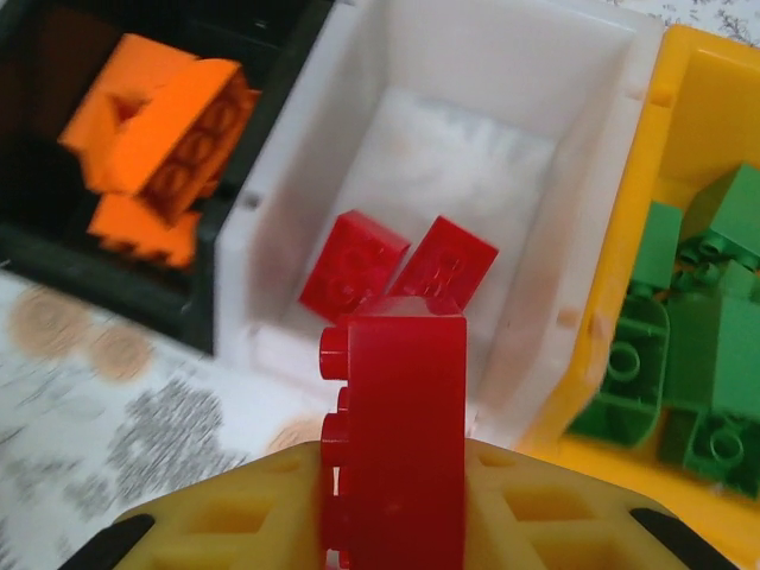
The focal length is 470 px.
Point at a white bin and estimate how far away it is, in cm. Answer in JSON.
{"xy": [487, 113], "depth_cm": 24.7}
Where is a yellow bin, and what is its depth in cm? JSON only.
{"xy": [701, 118], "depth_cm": 19.4}
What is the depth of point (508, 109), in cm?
23.8
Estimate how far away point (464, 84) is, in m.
0.23
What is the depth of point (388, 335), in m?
0.07
